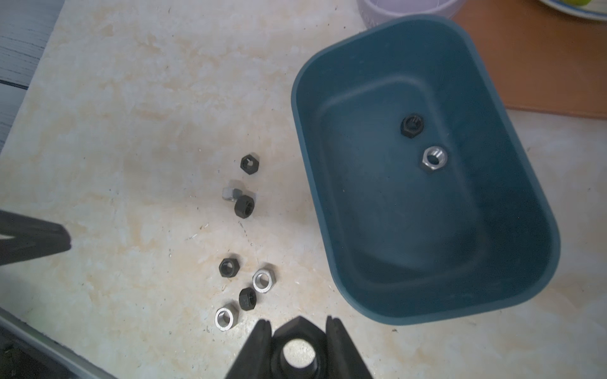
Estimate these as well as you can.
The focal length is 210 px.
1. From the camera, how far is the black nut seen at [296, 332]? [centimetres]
8.8
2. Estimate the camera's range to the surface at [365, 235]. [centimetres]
23.3
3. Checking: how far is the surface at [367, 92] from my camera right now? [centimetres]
25.5
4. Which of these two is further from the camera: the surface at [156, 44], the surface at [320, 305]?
surface at [156, 44]
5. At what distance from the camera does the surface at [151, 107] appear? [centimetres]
33.4
